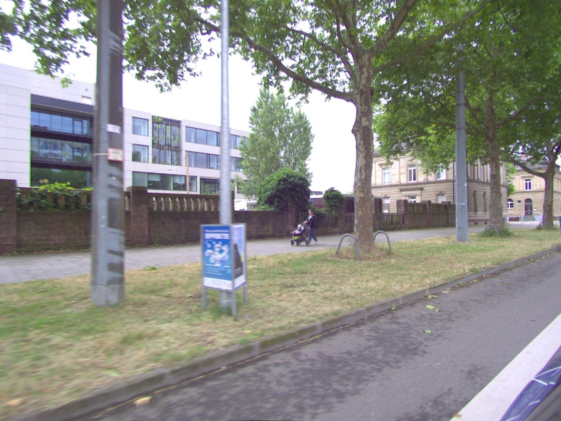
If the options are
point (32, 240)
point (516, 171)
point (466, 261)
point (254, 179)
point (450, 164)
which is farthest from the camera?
point (516, 171)

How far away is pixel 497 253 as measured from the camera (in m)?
11.4

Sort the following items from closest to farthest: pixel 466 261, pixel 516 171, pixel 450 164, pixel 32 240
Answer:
pixel 466 261, pixel 32 240, pixel 450 164, pixel 516 171

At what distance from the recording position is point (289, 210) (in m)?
20.9

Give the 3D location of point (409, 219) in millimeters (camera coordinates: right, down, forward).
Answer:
(11252, 775, 31018)

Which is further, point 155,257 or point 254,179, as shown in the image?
point 254,179

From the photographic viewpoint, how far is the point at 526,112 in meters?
21.1

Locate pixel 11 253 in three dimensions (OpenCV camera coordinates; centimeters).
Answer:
(-911, 141, 1137)

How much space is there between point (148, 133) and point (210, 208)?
123 feet

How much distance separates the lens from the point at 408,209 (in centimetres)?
3086

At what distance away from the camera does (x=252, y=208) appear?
64.0 feet

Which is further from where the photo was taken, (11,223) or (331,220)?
(331,220)

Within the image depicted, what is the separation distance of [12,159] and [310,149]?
3431 centimetres

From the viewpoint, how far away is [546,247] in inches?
522

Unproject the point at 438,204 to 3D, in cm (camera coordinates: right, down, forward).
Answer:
(1571, -57, 3562)

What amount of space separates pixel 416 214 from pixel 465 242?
56.0 feet

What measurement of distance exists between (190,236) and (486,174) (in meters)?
42.6

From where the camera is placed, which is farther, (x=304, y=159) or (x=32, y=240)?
(x=304, y=159)

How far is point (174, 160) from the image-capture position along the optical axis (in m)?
59.0

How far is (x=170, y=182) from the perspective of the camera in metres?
52.7

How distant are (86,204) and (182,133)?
42.4m

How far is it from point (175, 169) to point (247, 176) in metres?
19.3

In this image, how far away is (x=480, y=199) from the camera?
142ft
